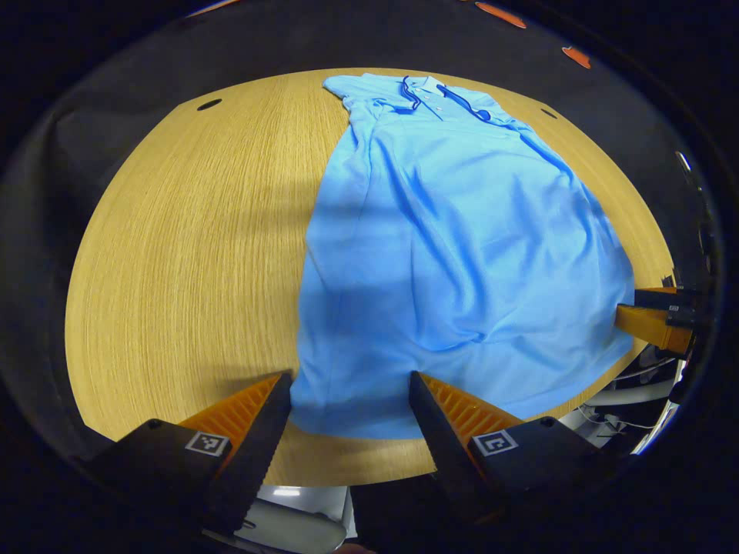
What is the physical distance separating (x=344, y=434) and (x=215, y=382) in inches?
3.84

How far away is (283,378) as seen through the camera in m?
0.135

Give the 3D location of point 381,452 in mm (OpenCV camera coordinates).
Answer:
(11, 137, 130)

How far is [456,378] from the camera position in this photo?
0.479ft

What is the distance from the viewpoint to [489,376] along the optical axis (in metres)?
0.146

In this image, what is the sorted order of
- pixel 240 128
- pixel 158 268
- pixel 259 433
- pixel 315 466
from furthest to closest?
pixel 240 128, pixel 158 268, pixel 315 466, pixel 259 433

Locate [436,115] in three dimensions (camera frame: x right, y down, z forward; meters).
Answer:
(0.099, -0.255, 0.264)

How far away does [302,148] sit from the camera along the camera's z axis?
22.0 cm

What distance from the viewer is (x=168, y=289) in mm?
150

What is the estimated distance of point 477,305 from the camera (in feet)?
0.530

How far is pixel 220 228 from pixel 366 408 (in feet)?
0.629

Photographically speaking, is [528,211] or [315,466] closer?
[315,466]

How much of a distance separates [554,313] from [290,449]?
0.237 m

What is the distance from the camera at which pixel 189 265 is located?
16.0 centimetres

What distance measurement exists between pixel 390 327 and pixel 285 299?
73 millimetres

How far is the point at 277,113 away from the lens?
10.14 inches

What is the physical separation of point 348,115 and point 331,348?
307 millimetres

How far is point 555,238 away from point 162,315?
360mm

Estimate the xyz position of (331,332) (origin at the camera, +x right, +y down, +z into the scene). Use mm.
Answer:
(-24, 40, 153)

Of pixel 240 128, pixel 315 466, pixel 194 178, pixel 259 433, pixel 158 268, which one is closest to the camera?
pixel 259 433

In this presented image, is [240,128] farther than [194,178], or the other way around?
[240,128]

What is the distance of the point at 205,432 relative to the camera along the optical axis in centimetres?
6.2
